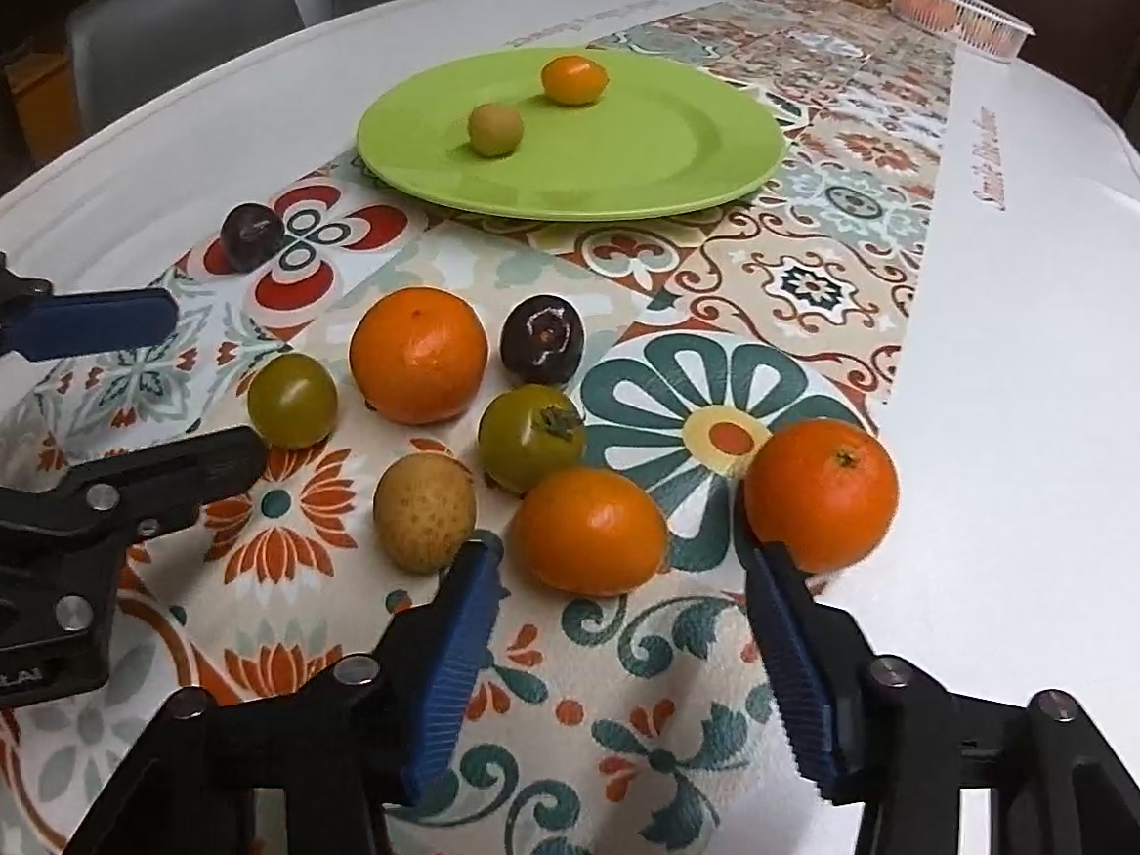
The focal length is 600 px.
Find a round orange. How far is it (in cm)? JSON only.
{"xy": [420, 348], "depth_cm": 15.4}
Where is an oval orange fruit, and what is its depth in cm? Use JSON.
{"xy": [589, 533], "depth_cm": 13.0}
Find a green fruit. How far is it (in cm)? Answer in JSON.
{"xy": [528, 431], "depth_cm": 14.7}
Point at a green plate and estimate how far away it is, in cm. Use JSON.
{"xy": [670, 141], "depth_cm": 29.9}
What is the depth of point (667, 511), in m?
0.16
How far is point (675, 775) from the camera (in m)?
0.12
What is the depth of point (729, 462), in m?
0.17
